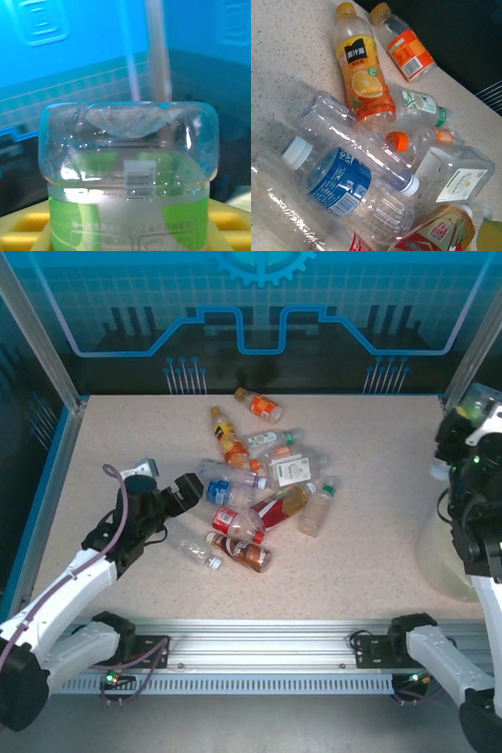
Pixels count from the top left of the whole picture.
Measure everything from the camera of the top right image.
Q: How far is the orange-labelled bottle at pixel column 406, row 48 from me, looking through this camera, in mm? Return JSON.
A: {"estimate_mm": 436}
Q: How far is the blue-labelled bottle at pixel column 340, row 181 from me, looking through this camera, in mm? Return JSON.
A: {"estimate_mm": 235}
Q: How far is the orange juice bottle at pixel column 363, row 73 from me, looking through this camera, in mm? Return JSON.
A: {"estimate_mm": 326}
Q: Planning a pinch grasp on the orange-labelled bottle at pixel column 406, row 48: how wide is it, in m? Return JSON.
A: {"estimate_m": 0.058}
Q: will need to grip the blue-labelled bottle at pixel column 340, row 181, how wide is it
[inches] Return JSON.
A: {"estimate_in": 2.3}
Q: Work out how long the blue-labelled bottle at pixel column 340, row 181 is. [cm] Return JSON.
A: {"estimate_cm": 15.7}
